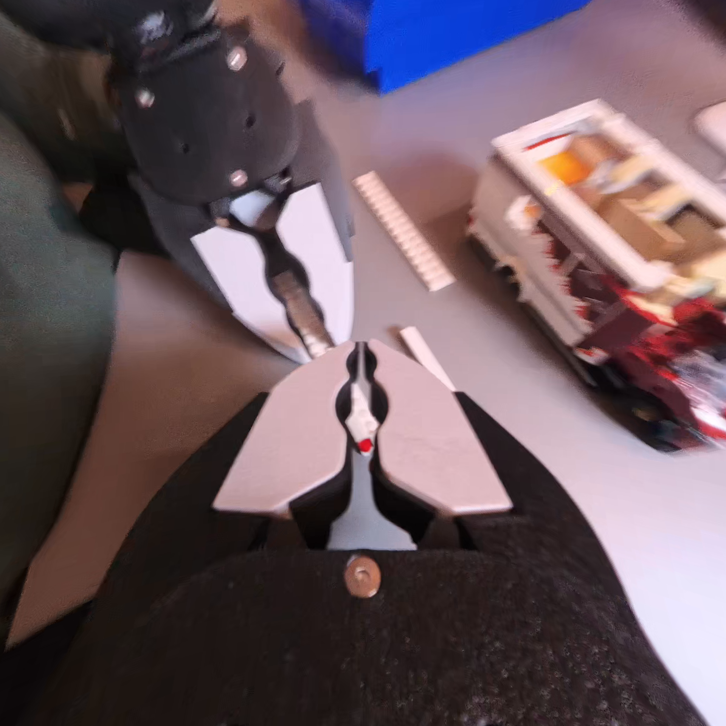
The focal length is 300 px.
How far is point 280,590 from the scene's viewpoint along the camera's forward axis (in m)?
0.048

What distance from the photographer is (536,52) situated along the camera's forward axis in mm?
306

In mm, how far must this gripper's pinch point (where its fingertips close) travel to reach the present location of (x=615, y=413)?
151

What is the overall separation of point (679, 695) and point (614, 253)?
5.76 inches

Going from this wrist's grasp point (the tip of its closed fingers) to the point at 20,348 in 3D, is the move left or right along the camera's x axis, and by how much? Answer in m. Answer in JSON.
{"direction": "left", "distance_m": 0.187}

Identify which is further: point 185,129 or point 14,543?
point 14,543

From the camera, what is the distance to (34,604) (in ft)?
0.516

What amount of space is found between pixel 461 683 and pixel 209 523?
4.9 cm

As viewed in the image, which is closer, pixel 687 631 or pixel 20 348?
pixel 687 631

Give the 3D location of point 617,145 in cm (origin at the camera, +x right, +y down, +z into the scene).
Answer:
(13.6, -11.6, 16.3)

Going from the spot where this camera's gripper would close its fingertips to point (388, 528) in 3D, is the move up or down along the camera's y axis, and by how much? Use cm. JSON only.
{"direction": "down", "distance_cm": 9.5}

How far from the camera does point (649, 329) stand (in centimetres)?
13.5

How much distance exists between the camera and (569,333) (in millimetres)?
174

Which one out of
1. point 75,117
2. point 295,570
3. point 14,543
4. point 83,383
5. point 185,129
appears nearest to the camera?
point 295,570

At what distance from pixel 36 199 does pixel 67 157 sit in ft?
0.229

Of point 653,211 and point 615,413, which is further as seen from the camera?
point 615,413

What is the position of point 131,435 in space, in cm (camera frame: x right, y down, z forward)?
(-14.4, 4.5, 18.9)

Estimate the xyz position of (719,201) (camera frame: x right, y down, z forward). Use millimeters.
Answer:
(162, -74, 139)

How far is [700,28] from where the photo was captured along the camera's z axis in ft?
0.981

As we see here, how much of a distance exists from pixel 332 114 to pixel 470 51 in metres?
0.157

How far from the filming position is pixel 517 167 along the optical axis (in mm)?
161

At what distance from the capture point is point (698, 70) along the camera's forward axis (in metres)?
0.276

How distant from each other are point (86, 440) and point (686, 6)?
0.669m

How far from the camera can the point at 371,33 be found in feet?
0.818

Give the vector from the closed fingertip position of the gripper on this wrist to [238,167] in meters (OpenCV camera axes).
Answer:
(-0.057, -0.081, -0.005)

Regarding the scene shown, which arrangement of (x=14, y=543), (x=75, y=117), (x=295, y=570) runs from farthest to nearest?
(x=75, y=117) > (x=14, y=543) > (x=295, y=570)

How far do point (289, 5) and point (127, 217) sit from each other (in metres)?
0.382
